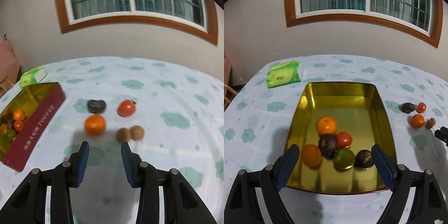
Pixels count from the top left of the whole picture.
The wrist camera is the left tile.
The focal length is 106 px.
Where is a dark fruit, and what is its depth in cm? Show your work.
Pixel: (96, 106)
Edges: (86, 106), (106, 107)
Span in the image = √((106 - 86)² + (107 - 106)²) = 20 px
True span ≈ 3.8 cm
Distance from the camera = focal length · true span / span in the image = 106 · 3.8 / 20 = 20.1 cm
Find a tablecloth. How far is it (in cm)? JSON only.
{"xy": [172, 96], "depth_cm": 23.3}
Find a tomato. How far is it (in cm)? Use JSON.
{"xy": [127, 108], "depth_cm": 19.4}
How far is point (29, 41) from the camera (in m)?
1.027
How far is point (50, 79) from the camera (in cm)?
39.6
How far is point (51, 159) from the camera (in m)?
0.162
